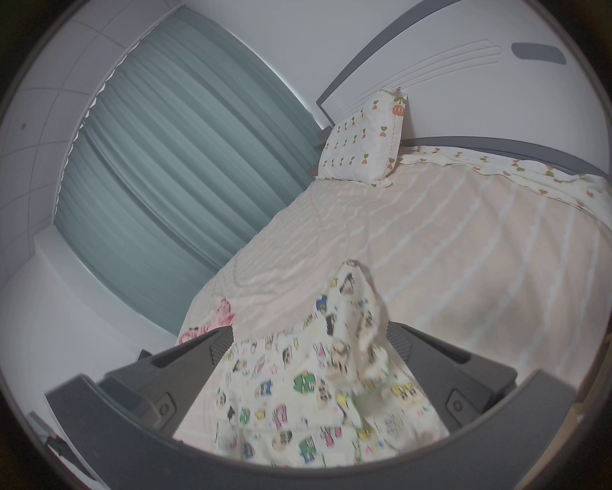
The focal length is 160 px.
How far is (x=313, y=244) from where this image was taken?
58.8 cm

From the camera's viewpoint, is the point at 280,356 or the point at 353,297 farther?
the point at 280,356

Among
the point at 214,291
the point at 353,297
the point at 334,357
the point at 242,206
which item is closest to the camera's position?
the point at 334,357

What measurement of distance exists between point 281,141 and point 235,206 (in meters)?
0.719

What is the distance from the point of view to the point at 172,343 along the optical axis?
6.054 ft

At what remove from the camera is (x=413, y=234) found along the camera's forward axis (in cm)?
33.3

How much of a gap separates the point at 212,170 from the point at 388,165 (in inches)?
53.81

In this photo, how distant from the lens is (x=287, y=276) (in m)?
0.559

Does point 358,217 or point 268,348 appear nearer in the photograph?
point 268,348

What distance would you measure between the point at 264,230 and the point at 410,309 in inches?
43.08

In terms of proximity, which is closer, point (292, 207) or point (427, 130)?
point (427, 130)

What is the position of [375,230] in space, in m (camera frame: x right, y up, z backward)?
(0.187, 0.038, -0.419)

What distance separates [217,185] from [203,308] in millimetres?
1014

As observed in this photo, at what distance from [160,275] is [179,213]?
0.853 metres

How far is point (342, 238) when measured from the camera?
49.6cm

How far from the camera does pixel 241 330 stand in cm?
51.7

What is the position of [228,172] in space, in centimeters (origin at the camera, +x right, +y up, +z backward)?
(-66.7, 63.4, -128.3)

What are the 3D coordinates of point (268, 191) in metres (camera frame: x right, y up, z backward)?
(-0.336, 0.490, -1.440)

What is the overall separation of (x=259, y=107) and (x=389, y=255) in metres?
1.539

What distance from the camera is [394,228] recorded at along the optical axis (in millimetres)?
382

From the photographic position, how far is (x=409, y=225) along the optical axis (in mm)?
356

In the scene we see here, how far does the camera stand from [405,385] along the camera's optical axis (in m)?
0.163

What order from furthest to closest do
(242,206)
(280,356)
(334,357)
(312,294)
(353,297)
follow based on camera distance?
(242,206)
(312,294)
(280,356)
(353,297)
(334,357)
